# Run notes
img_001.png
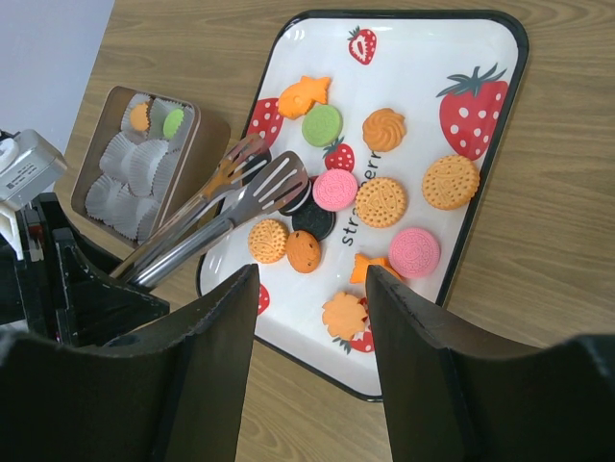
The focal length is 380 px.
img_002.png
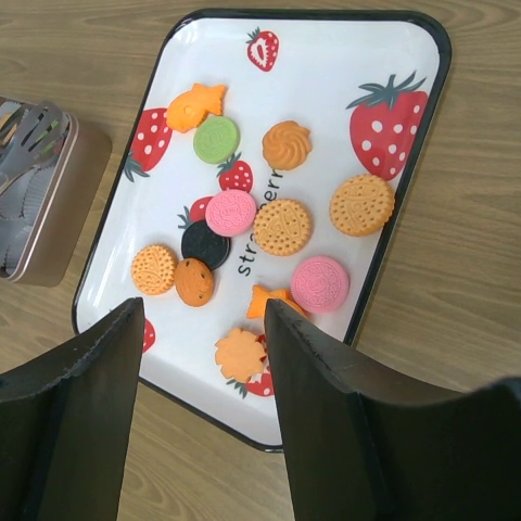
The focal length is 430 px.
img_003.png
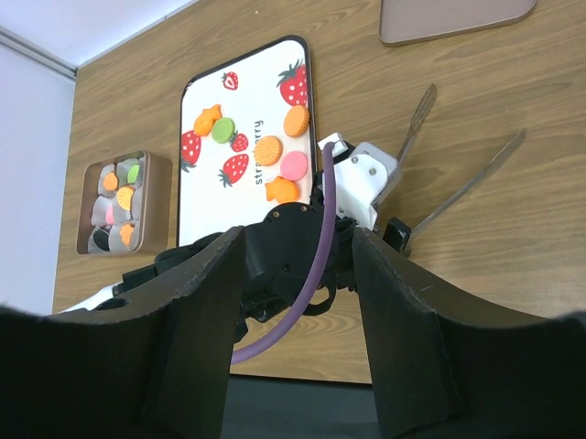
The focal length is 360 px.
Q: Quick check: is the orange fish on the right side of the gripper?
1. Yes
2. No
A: 2.
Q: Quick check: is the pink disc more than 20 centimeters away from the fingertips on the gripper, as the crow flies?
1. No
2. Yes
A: 2.
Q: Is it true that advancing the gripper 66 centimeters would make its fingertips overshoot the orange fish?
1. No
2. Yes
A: 2.
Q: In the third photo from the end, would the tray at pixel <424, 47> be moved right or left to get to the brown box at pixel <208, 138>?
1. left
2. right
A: 1.
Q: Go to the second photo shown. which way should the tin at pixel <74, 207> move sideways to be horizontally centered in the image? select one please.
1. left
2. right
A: 2.
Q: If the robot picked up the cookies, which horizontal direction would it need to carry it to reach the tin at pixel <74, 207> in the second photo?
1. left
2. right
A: 1.
